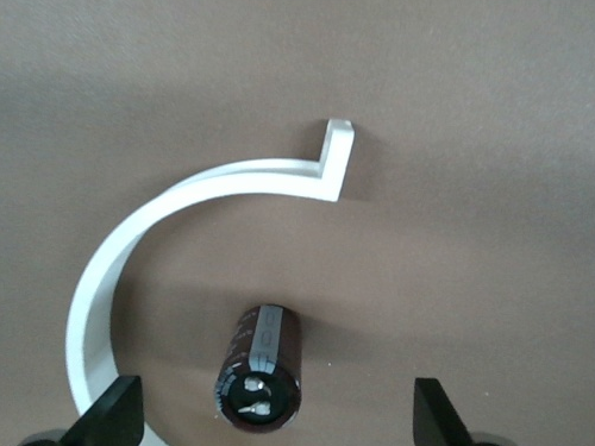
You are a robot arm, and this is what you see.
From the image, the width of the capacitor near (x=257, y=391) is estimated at 0.027 metres.
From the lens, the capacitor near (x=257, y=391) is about 0.153 metres away.
